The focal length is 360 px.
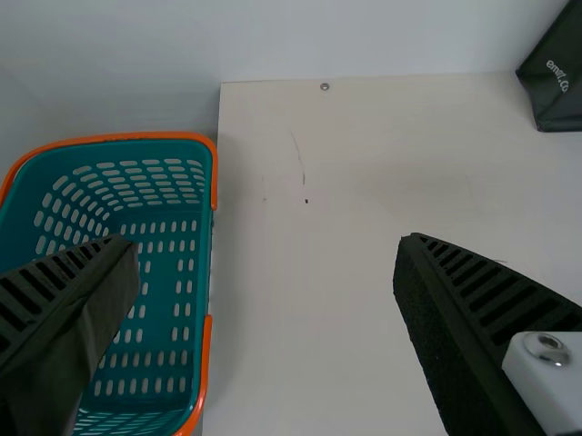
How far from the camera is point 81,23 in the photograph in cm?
48.7

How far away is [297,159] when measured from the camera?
0.519 m

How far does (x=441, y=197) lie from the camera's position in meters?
0.490

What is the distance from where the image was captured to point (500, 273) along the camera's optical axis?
0.086 metres

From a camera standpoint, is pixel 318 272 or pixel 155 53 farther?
pixel 155 53

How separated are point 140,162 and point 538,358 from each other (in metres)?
0.543

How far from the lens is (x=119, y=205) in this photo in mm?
610

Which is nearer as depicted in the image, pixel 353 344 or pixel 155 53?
pixel 353 344

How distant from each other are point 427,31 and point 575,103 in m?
0.222

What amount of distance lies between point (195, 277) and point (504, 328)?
1.839ft

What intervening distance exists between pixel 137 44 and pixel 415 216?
1.542ft

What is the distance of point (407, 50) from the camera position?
0.541 m

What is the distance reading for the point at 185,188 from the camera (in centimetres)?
58.5

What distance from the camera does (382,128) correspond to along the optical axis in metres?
0.538

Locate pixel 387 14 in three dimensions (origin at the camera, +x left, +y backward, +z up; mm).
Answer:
(-134, -488, 275)

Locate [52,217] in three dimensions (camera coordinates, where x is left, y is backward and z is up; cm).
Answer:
(33.6, -49.4, -0.7)

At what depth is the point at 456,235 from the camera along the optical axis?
46.8cm

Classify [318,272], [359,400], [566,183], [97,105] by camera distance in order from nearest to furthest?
[359,400]
[318,272]
[566,183]
[97,105]

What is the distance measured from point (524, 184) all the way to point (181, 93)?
1.814 feet

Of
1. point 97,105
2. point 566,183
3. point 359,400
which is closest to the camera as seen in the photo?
point 359,400

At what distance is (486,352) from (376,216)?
1.373 feet

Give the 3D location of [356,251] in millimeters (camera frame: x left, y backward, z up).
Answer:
(-84, -461, -50)
